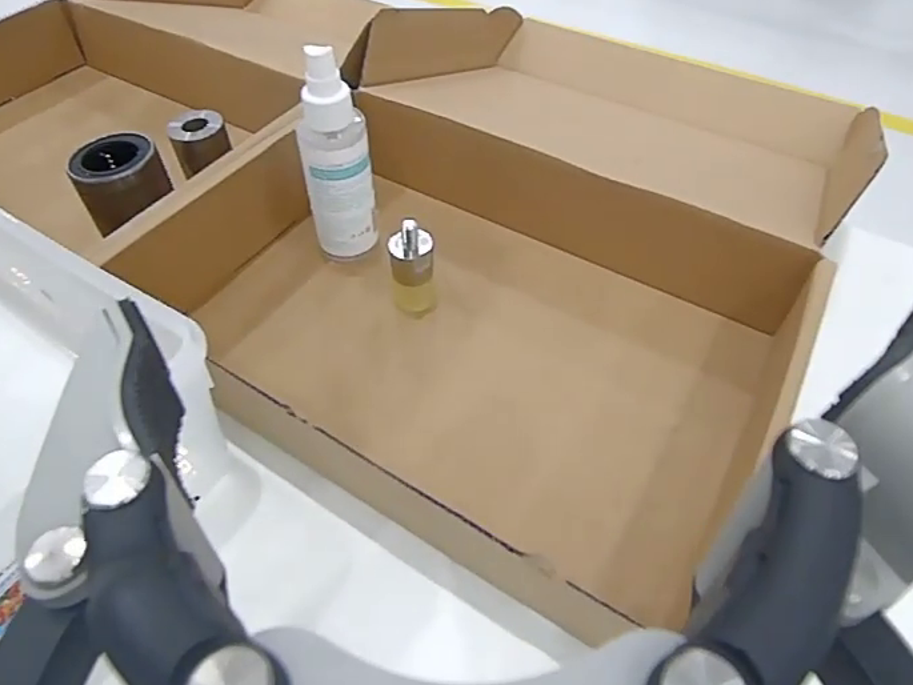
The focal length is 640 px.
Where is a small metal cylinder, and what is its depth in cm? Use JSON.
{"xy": [119, 175], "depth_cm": 37.4}
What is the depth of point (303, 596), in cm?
28.2
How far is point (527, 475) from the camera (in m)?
0.320
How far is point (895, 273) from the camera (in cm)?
43.0
